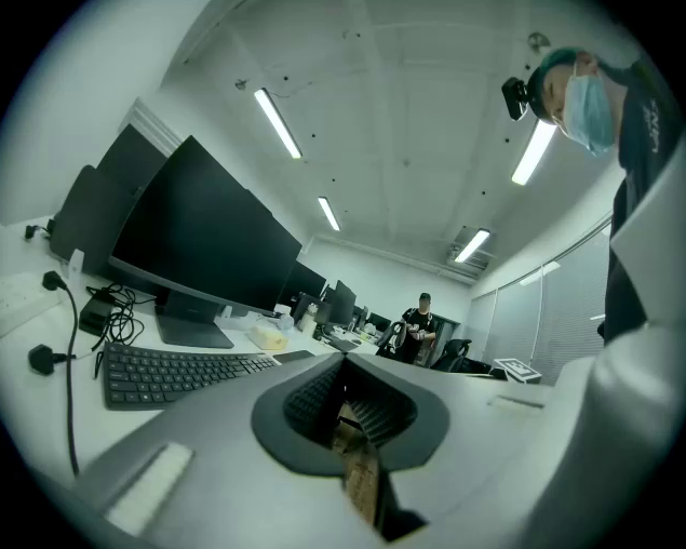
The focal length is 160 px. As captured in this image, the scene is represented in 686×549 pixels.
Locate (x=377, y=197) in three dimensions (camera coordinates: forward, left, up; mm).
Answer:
(3363, -767, 1713)

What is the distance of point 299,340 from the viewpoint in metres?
0.840

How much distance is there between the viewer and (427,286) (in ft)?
14.145

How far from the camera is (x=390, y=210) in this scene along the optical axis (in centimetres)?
359.6

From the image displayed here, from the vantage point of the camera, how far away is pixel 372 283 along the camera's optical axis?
460.2 cm

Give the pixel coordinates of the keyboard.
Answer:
[170, 372]

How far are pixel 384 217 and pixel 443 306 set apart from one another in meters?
2.888

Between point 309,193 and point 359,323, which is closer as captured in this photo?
point 359,323

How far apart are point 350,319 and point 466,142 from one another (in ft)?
9.526

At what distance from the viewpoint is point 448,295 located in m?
4.110

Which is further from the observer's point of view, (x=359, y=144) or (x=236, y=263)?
(x=359, y=144)

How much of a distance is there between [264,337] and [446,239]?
443.1 centimetres

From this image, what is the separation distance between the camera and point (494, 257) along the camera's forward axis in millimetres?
2805

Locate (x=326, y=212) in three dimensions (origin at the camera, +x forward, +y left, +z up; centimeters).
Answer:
(351.6, 36.4, 140.1)

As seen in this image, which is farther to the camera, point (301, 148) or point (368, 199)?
point (368, 199)

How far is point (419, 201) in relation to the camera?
3.062m

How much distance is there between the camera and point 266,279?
21.29 inches

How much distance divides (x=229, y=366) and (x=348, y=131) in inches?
124.34
